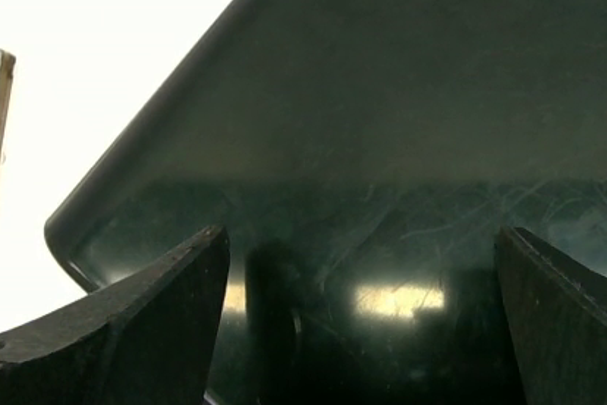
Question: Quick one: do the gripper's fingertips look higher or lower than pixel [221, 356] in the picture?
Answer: higher

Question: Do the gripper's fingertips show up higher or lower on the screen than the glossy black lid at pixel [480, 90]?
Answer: lower

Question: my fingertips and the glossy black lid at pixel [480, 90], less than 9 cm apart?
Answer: yes

